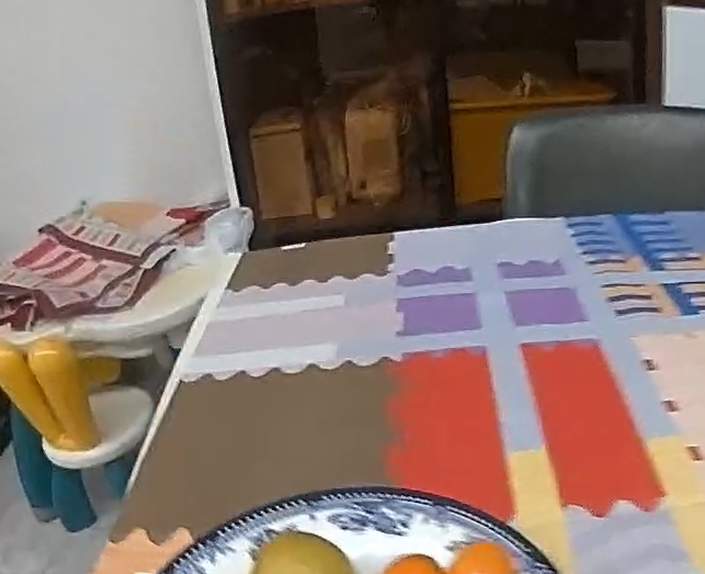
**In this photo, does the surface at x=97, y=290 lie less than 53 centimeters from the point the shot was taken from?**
No.

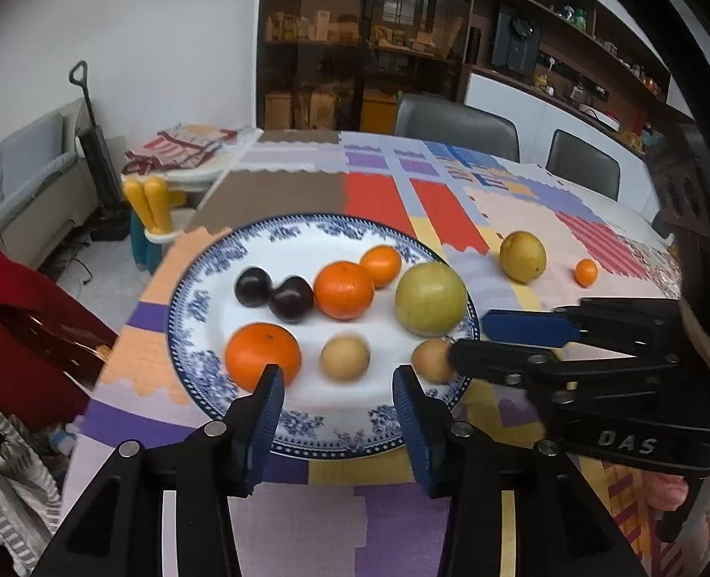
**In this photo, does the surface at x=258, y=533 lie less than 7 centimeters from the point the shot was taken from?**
No.

